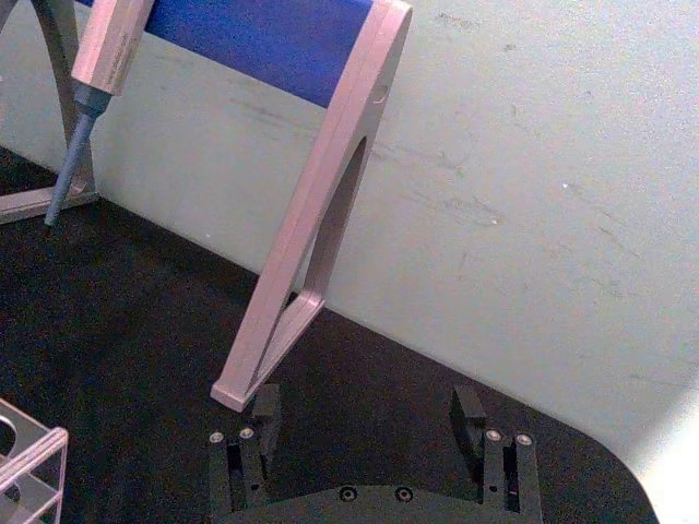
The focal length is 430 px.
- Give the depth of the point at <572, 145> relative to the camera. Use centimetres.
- 34.1 centimetres
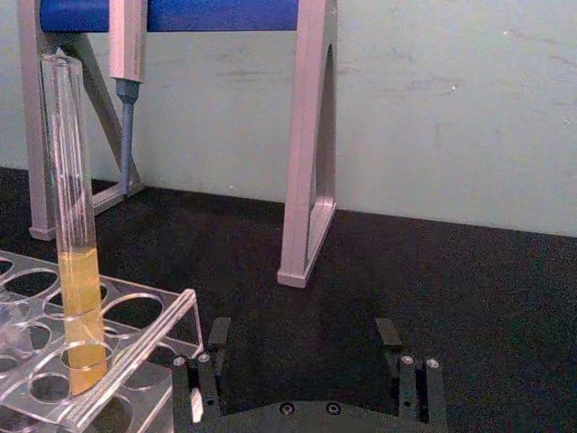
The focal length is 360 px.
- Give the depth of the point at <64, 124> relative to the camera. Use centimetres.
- 16.4 centimetres
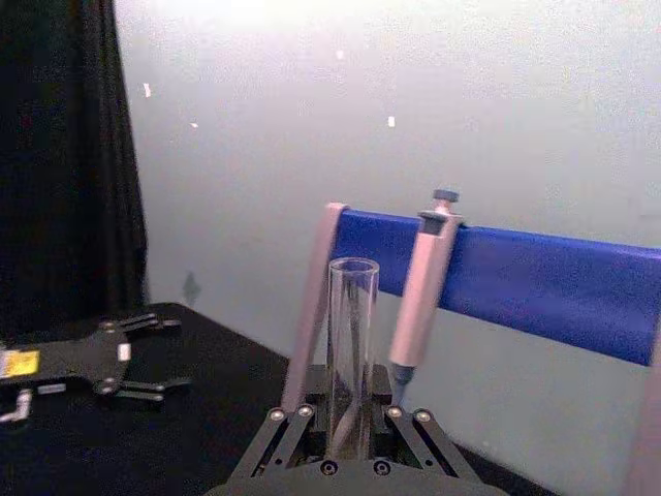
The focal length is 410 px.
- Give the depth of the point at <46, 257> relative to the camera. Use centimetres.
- 88.1 centimetres
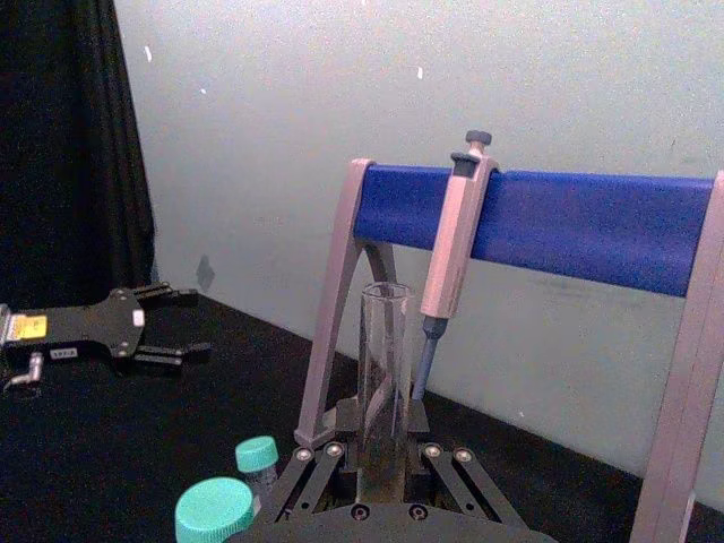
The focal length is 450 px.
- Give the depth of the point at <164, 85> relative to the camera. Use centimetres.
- 81.2 centimetres
